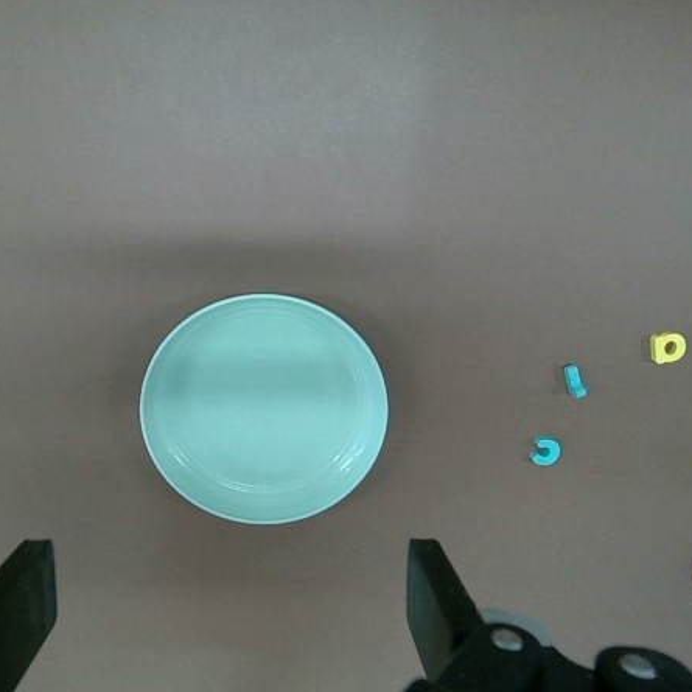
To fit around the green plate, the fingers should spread one hundred ninety-five millimetres.
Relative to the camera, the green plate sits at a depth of four hundred ninety-five millimetres.
